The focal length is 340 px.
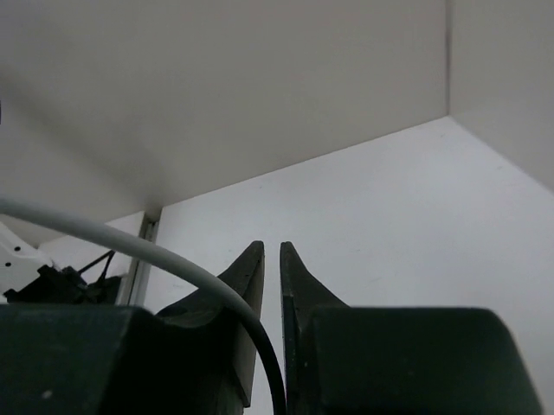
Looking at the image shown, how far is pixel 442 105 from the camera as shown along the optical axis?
0.762 meters

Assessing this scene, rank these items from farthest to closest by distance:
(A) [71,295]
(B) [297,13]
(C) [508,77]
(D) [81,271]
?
(D) [81,271] → (B) [297,13] → (C) [508,77] → (A) [71,295]

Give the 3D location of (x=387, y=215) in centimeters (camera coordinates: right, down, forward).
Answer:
(17.8, 1.9, 58.8)

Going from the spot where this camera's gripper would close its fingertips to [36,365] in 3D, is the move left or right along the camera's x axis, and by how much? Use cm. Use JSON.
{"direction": "left", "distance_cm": 1.6}

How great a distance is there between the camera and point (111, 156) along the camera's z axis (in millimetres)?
704

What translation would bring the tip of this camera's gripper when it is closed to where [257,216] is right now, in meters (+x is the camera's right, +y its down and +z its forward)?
(-0.048, 0.004, 0.530)

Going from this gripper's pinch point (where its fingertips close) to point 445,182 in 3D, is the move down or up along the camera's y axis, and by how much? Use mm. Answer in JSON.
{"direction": "up", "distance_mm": 59}

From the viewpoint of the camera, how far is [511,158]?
1.971ft

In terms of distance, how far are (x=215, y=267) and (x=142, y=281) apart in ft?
0.504

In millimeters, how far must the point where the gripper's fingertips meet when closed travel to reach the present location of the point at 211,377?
91

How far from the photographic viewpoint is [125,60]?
1.968ft

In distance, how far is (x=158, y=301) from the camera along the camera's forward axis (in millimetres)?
578

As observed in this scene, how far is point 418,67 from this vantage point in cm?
70.4

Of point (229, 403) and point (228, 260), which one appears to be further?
point (228, 260)

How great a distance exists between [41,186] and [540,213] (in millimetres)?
932

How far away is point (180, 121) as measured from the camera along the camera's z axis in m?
0.686

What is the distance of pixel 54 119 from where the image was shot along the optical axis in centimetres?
63.6

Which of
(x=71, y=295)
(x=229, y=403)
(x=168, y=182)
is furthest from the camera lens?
(x=168, y=182)

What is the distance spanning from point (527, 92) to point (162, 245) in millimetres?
694

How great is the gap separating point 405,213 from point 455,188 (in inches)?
4.02

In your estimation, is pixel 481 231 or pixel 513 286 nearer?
pixel 513 286

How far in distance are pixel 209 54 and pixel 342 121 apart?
0.308m

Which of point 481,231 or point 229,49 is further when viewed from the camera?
point 229,49

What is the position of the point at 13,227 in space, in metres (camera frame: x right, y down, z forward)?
(-0.615, 0.052, 0.761)

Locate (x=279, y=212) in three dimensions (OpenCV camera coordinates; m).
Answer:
(-0.011, 0.014, 0.671)

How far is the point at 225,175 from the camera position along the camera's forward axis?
77.8 centimetres

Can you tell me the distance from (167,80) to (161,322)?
676mm
